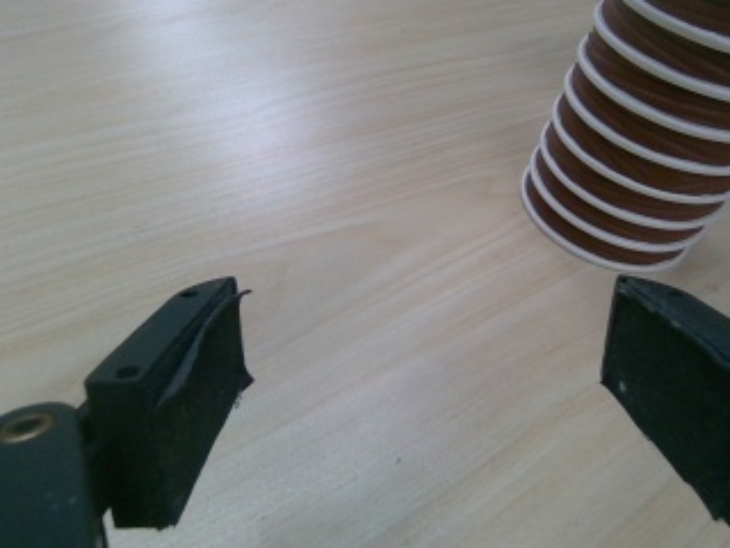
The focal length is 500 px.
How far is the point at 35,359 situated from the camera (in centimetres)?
17.1

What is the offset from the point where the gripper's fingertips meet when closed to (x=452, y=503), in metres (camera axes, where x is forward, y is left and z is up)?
(0.042, -0.016, -0.065)

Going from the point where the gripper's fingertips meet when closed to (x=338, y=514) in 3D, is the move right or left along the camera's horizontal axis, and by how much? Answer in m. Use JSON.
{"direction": "left", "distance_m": 0.020}

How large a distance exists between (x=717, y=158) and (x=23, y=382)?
0.26m

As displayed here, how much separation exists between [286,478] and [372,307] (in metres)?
0.07

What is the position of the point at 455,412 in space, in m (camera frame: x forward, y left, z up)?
(0.175, -0.032, -0.049)

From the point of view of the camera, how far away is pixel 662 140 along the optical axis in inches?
7.18

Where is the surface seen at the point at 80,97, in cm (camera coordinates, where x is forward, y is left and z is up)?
(27.0, 15.4, 9.6)

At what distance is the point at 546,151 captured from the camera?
0.23m

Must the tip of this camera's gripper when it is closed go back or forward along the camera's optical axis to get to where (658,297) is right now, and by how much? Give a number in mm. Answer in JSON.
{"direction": "back", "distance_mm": 27}

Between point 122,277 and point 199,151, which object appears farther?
point 199,151

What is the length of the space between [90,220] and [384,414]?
0.493 feet

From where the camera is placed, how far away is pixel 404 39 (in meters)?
0.36

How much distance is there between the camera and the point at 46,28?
1.023 ft

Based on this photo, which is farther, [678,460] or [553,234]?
[553,234]

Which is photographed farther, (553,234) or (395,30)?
(395,30)

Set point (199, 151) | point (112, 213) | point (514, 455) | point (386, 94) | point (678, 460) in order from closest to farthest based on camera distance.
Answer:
point (678, 460)
point (514, 455)
point (112, 213)
point (199, 151)
point (386, 94)

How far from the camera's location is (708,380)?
2.82 inches

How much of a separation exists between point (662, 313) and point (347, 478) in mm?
110

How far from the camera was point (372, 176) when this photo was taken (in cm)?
25.4

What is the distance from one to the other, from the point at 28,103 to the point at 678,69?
300mm

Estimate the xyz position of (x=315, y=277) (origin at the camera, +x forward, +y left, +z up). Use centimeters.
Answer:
(20.7, 2.0, -0.1)

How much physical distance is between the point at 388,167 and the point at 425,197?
1.08 inches

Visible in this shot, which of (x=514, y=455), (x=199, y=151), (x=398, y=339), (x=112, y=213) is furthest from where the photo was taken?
(x=199, y=151)

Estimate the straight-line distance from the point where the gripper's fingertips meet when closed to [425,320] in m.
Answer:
0.09

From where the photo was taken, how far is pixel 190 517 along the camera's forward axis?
14.5 cm

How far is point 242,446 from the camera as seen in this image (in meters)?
0.16
